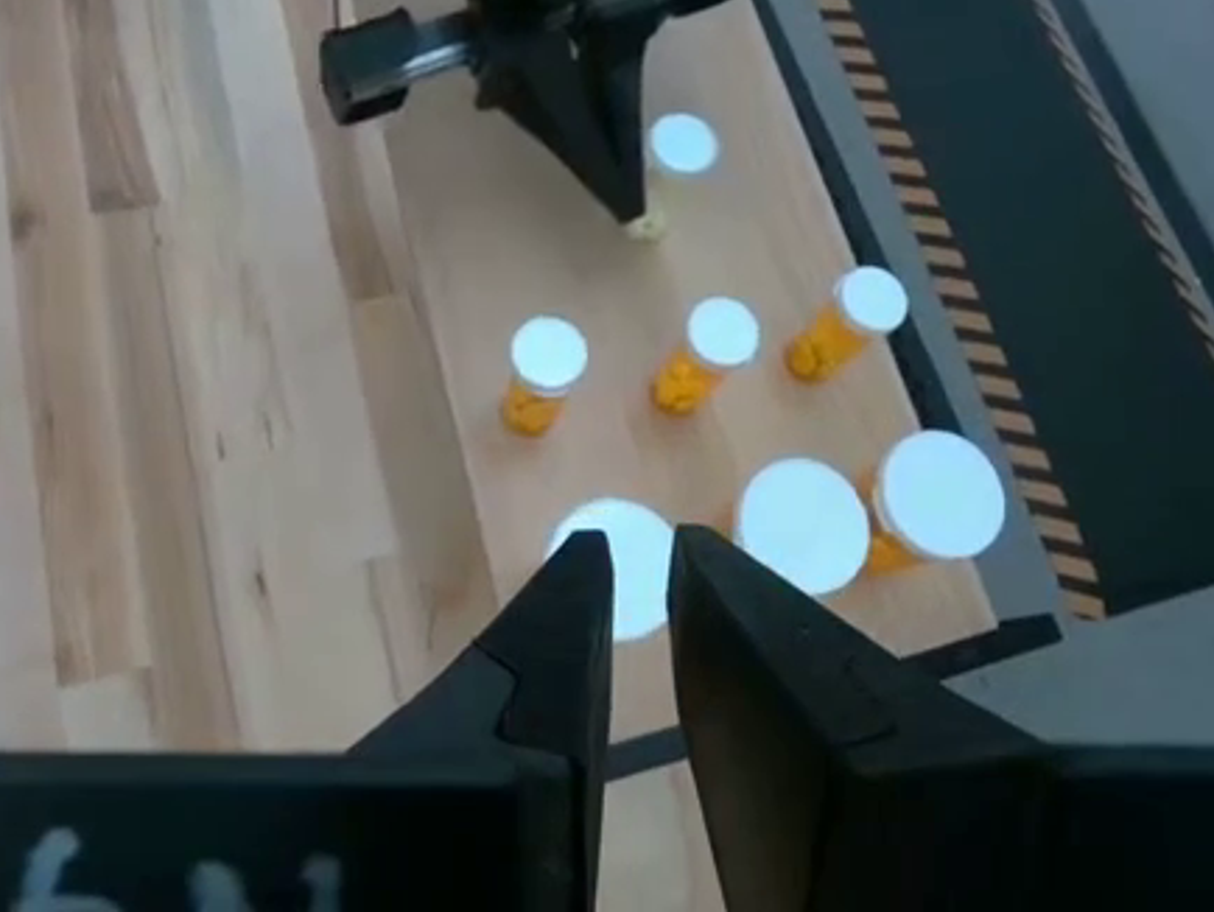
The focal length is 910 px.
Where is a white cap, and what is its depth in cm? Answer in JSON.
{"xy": [938, 496], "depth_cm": 31.0}
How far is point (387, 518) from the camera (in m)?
0.49
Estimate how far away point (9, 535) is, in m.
0.46
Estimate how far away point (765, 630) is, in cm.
7.7
